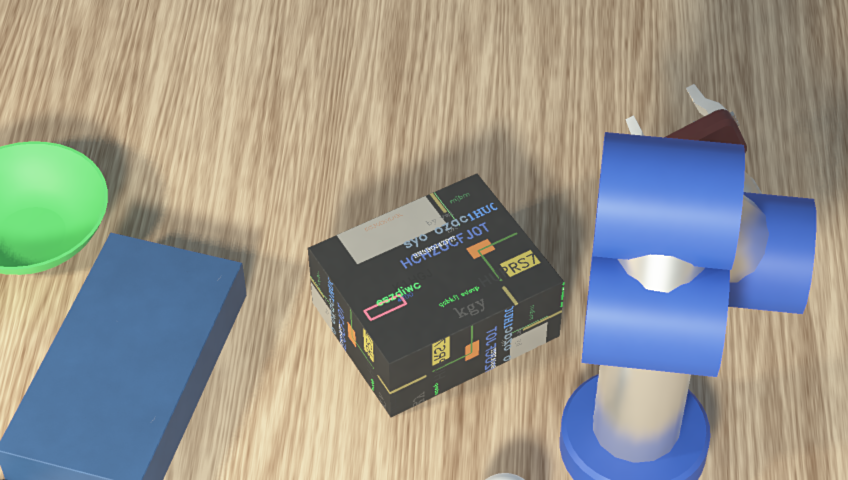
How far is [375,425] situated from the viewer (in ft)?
5.075

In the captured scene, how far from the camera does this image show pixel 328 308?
1590mm

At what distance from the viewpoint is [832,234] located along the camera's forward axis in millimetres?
1683

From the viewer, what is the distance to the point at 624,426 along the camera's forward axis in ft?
4.743

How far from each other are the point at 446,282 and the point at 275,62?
40.4 centimetres

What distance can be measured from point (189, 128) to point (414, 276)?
13.83 inches

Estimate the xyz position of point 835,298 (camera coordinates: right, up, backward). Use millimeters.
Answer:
(380, -54, -1634)

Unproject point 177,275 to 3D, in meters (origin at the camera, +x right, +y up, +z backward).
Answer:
(-0.222, -0.032, -1.591)

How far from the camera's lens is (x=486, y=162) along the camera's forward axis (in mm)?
1743

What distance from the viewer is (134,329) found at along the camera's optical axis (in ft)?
5.095

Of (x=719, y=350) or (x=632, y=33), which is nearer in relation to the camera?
(x=719, y=350)

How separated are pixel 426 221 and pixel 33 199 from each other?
1.308 feet

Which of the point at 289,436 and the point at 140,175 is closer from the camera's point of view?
the point at 289,436

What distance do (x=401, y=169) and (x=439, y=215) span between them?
0.157 metres

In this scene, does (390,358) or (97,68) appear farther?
(97,68)

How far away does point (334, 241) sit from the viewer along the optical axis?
61.98 inches

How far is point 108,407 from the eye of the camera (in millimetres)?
1500
